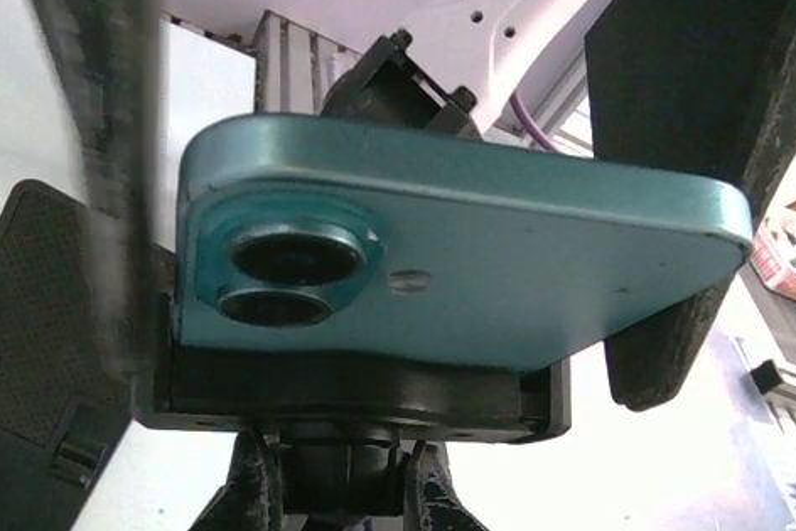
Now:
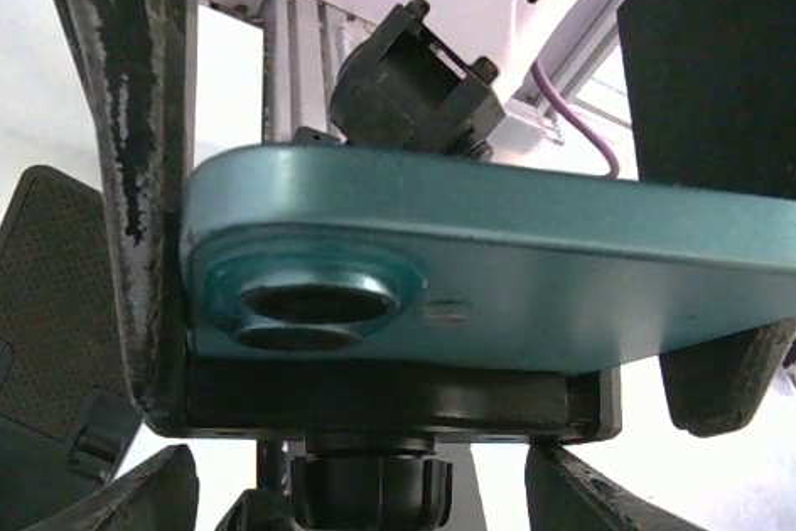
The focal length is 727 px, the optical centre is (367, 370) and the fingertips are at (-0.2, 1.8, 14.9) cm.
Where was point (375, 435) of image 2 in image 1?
[345, 423]
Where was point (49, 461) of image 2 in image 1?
[31, 466]
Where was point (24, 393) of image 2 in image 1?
[9, 399]
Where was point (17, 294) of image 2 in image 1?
[5, 303]
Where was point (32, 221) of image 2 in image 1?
[22, 233]
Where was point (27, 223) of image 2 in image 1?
[17, 234]
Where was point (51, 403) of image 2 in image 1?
[34, 410]
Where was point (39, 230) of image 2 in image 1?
[28, 241]
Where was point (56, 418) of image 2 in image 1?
[39, 424]
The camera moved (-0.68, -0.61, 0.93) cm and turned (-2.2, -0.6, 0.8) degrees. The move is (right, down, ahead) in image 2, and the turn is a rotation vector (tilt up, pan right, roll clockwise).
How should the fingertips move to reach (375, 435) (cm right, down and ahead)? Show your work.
In image 1: (345, 423)
Lens distortion: small
With the camera's turn undone = (345, 423) rotated by (2.2, 0.6, -0.8) degrees = (353, 395)
Disparity in y = 395 - 435 = -40 px
Pixels from centre = 395 - 370 = 25 px
Depth = (focal length * move down - pixels from centre * move ahead) / disparity = (727 * (-0.61) - 25 * 0.93) / (-40) = (-443.47 - 23.25) / (-40) = -466.72 / (-40) = 11.7 cm
Right of the camera = (x - centre x) * depth / focal length = (375 - 367) * 11.7 / 727 = 0.1 cm
Down from the camera = (y - centre y) * depth / focal length = (435 - 370) * 11.7 / 727 = 1.0 cm
From the fingertips = (right, down, depth) - fingertips = (0.1, 1.0, 11.7) - (-0.2, 1.8, 14.9) = (0.3, -0.8, -3.2) cm
Would the fingertips close on that exact spot? no
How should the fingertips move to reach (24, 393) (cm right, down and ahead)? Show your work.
In image 1: (9, 399)
Lens distortion: small
With the camera's turn undone = (9, 399) rotated by (2.2, 0.6, -0.8) degrees = (19, 376)
Disparity in y = 376 - 393 = -17 px
Pixels from centre = 376 - 370 = 6 px
Depth = (focal length * move down - pixels from centre * move ahead) / disparity = (727 * (-0.61) - 6 * 0.93) / (-17) = (-443.47 - 5.58) / (-17) = -449.05 / (-17) = 26.4 cm
Right of the camera = (x - centre x) * depth / focal length = (24 - 367) * 26.4 / 727 = -12.5 cm
Down from the camera = (y - centre y) * depth / focal length = (393 - 370) * 26.4 / 727 = 0.8 cm
From the fingertips = (right, down, depth) - fingertips = (-12.5, 0.8, 26.4) - (-0.2, 1.8, 14.9) = (-12.3, -1.0, 11.5) cm
Would the fingertips close on that exact spot? no
